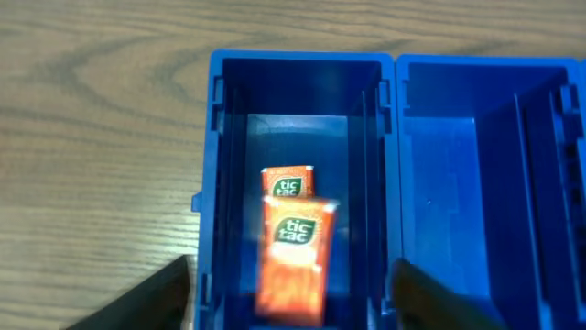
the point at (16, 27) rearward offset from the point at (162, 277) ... 17.2 cm
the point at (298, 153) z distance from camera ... 22.9 cm
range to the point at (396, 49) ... 24.6 cm
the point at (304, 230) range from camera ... 17.9 cm
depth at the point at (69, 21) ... 25.3 cm
